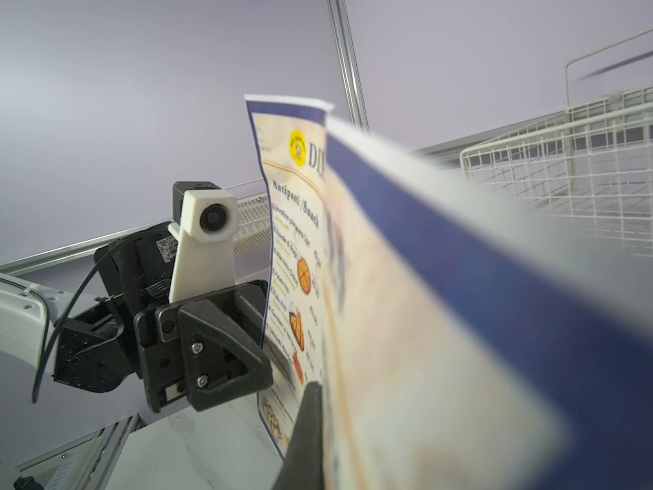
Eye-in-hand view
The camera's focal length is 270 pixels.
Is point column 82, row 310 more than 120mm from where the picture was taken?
yes
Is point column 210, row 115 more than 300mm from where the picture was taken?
yes
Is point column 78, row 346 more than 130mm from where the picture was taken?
yes
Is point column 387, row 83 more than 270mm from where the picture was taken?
yes
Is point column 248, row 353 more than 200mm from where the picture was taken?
no
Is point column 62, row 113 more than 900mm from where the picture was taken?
no
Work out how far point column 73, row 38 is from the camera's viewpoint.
532mm
